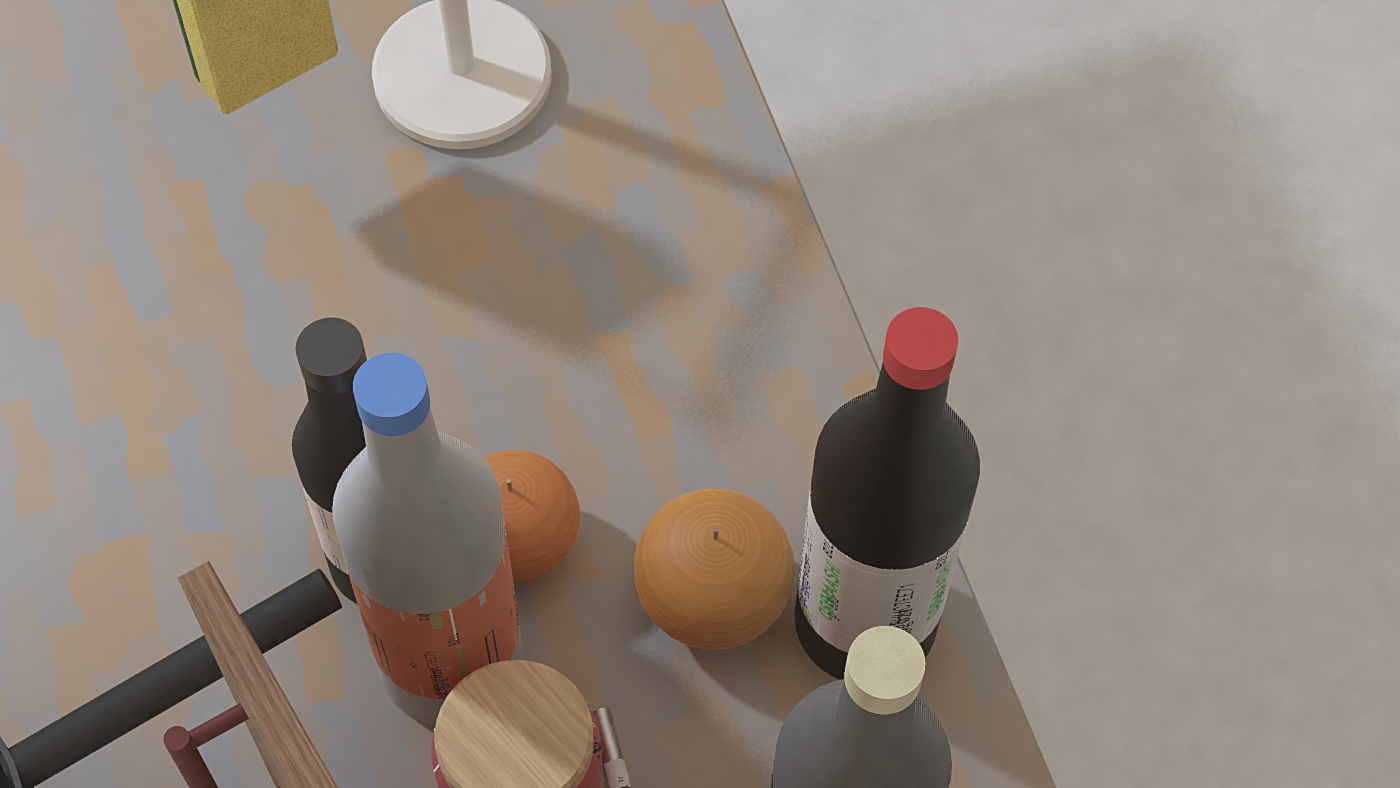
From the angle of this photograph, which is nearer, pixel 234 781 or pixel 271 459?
pixel 234 781

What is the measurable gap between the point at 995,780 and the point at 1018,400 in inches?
40.99

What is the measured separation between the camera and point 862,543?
1.044 metres

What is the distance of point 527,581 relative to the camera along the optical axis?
3.999 feet

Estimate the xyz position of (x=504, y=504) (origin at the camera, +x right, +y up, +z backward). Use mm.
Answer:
(-100, -57, -1170)

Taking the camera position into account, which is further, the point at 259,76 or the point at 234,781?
the point at 259,76

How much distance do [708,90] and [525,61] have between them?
11.1 centimetres

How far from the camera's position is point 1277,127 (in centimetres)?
233.5

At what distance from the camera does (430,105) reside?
134.6cm

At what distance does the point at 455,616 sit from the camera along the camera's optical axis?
1.058 metres

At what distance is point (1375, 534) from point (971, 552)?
37.7 centimetres

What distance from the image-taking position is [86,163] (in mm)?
1340

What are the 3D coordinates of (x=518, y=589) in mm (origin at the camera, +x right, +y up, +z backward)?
(-97, -104, -1217)

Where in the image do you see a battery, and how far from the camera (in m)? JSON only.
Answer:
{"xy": [611, 750], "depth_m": 1.164}

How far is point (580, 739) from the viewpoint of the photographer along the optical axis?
1.074 metres

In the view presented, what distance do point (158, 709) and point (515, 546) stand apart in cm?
19.8

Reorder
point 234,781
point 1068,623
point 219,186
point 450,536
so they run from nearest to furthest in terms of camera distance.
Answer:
point 450,536, point 234,781, point 219,186, point 1068,623

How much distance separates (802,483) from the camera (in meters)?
1.248
